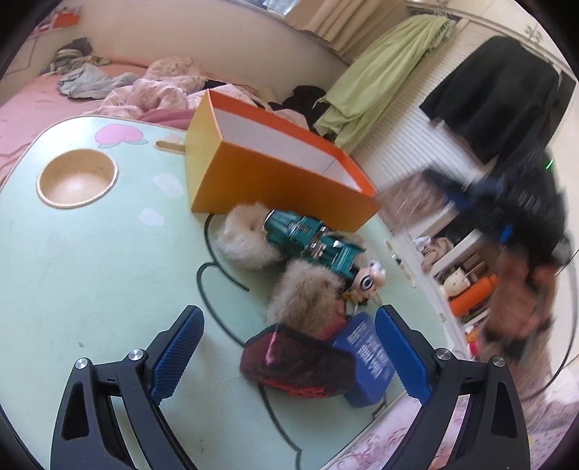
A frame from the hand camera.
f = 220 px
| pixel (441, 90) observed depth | 611 mm |
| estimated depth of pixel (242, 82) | 1090 mm |
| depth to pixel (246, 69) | 1021 mm |
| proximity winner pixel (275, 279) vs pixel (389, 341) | pixel (389, 341) |
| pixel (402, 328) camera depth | 84 mm |
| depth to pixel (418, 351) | 68 mm |
